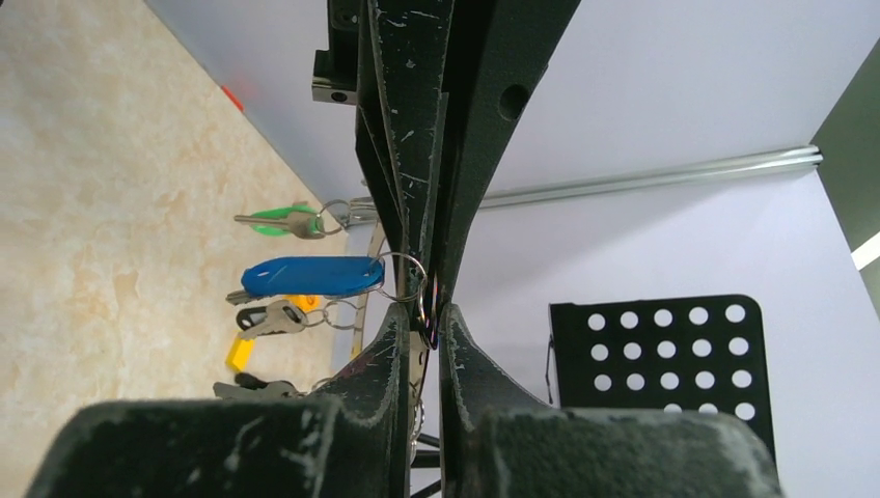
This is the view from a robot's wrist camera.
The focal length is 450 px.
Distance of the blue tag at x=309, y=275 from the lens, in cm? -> Roughly 13.9 centimetres.
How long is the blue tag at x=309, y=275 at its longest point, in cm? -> Roughly 4.4 centimetres.
